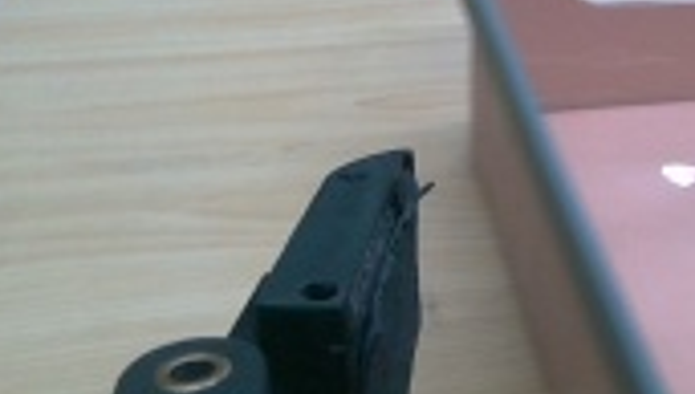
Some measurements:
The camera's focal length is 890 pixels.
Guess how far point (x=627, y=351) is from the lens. about 176 millimeters
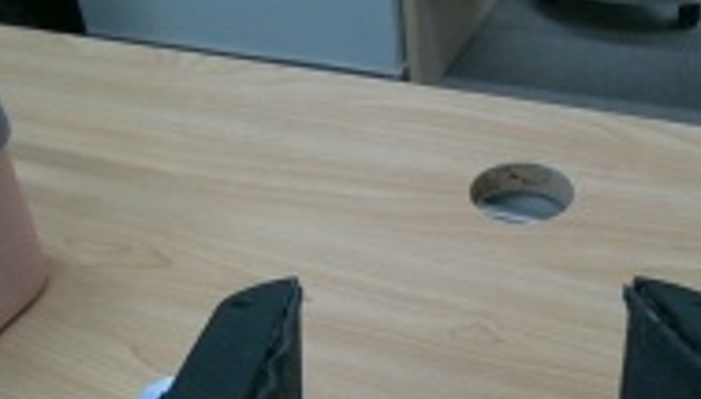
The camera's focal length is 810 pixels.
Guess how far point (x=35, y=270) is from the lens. about 355 millimeters
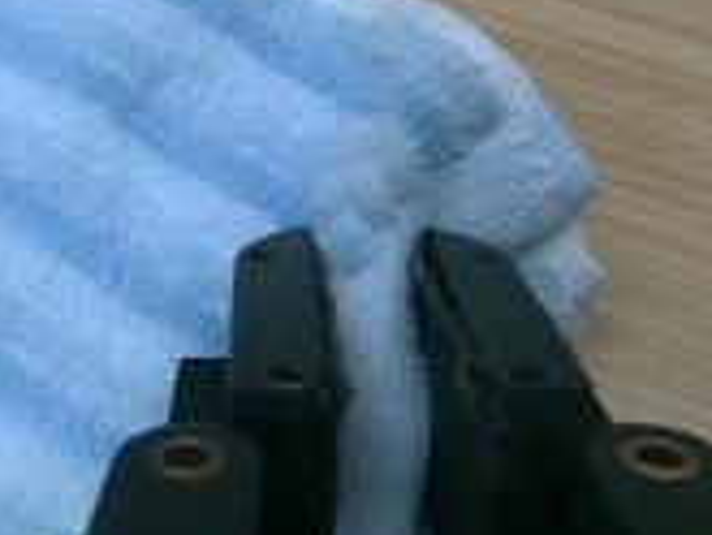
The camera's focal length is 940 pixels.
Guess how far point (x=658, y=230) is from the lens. about 121 millimeters
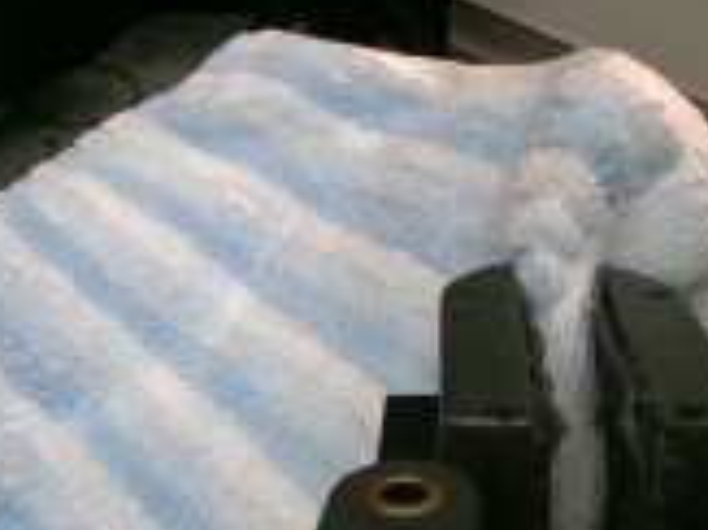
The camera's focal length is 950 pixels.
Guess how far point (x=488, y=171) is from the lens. about 156 millimeters
